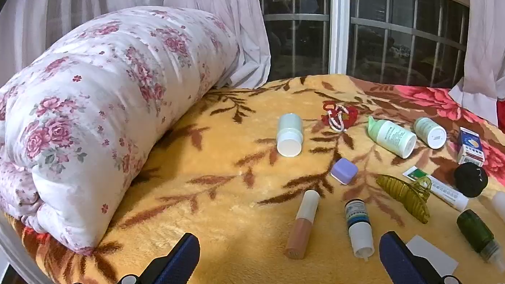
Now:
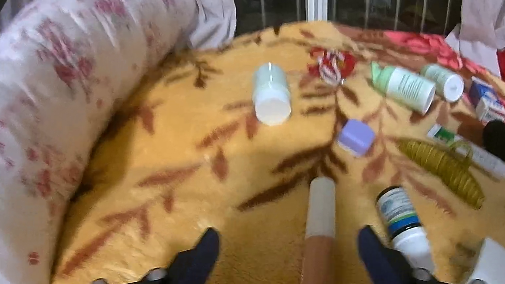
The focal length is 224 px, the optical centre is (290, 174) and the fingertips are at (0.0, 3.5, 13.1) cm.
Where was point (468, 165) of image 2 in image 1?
[427, 195]
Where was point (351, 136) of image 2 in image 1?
[339, 170]
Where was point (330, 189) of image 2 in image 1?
[316, 197]
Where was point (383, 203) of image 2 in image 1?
[347, 208]
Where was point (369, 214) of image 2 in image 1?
[340, 217]
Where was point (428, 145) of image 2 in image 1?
[396, 179]
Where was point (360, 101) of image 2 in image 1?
[354, 146]
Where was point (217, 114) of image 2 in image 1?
[249, 144]
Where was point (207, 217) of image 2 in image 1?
[237, 205]
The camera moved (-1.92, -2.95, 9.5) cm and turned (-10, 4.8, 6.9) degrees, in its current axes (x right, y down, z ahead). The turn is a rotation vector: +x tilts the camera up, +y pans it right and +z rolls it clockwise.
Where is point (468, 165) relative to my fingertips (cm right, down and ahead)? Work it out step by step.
Match in image 1: (427, 195)
Lens distortion: too large to triangulate
Estimated depth ≈ 16.7 cm
Right of the camera ≈ 17.4 cm
Down from the camera ≈ -0.9 cm
From the fingertips = (right, down, depth) - fingertips = (17.4, -0.9, 16.7) - (0.0, 3.5, 13.1) = (17.4, -4.4, 3.6) cm
Between the fingers? no
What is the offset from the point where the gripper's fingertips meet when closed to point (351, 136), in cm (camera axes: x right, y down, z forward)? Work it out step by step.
Match in image 1: (339, 170)
Lens distortion: small
Without the rotation = (339, 170) rotated by (10, -4.8, -6.9) degrees = (317, 126)
Shift in x = 317 - 351 = -34 px
Pixels from centre = 317 - 290 = 27 px
Depth = (focal length · move right - pixels from centre · move ahead) / shift = (224 · (-1.92) - 27 · 9.5) / (-34) = (-430.08 - 256.5) / (-34) = -686.58 / (-34) = 20.2 cm
Right of the camera ≈ 5.7 cm
Down from the camera ≈ -3.6 cm
From the fingertips = (right, down, depth) - fingertips = (5.7, -3.6, 20.2) - (0.0, 3.5, 13.1) = (5.7, -7.1, 7.1) cm
Between the fingers? no
